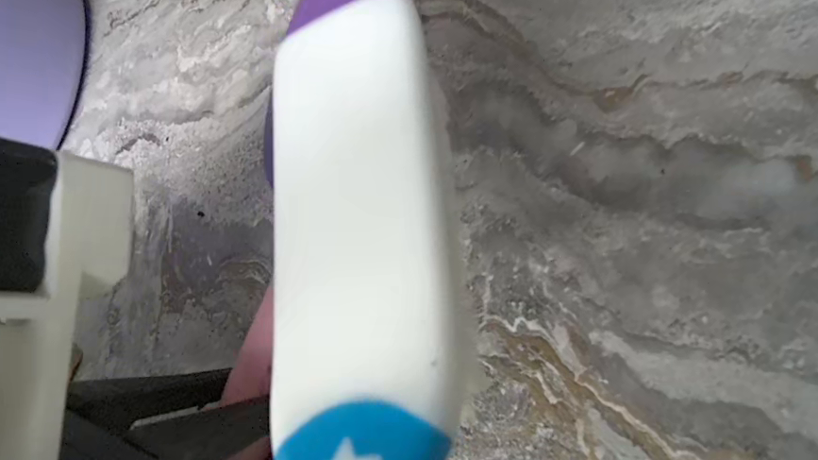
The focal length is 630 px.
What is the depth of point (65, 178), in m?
0.140
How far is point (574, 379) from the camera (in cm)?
18.3
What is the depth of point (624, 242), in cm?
18.0
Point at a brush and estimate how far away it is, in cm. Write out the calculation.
Pixel: (361, 292)
Edge pixels: (271, 398), (466, 402)
Apparent size = sqrt((466 - 271)^2 + (402 - 398)^2) = 195 px
Actual size ≈ 3.3 cm
Depth = focal length * actual size / apparent size = 630 * 3.3 / 195 = 10.7 cm
